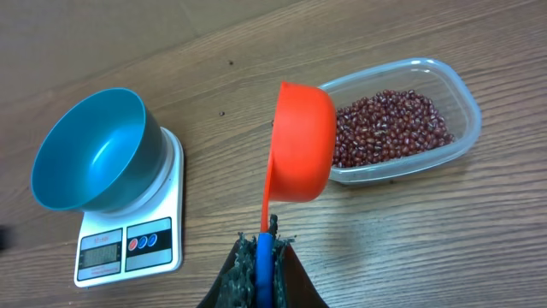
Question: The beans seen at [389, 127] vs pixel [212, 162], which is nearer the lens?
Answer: the beans seen at [389, 127]

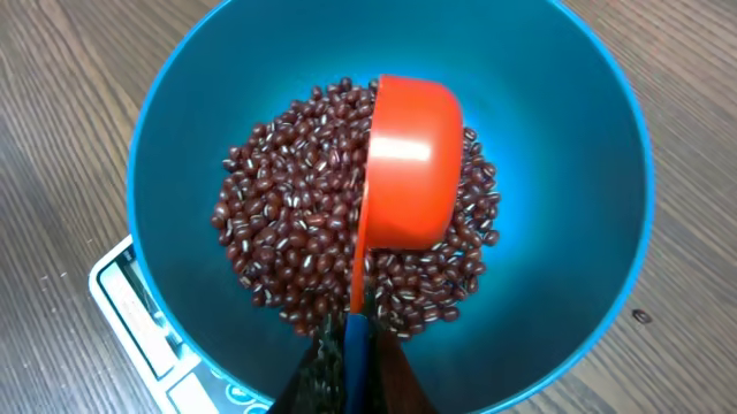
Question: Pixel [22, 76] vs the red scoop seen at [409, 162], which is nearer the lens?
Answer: the red scoop seen at [409, 162]

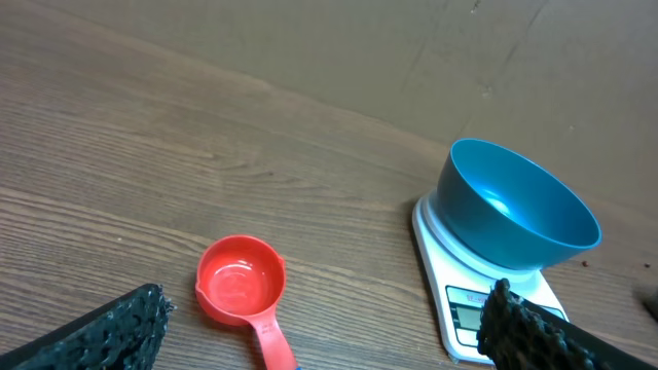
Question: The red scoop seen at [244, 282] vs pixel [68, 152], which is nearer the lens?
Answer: the red scoop seen at [244, 282]

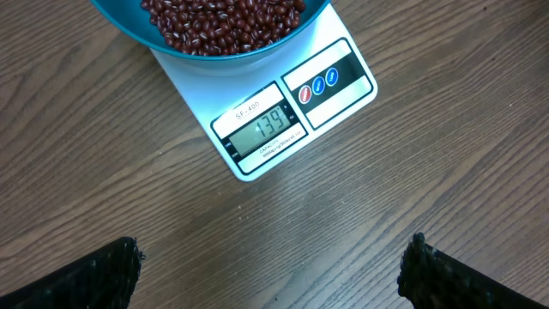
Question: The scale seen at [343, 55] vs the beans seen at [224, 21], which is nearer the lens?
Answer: the beans

